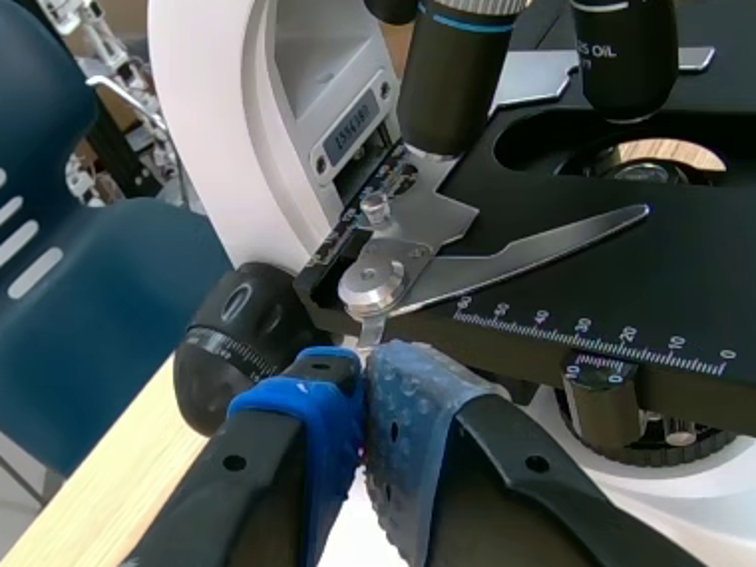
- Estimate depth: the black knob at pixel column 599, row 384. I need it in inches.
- 6.4 inches.
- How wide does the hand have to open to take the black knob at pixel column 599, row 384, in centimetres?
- 1.4 centimetres.
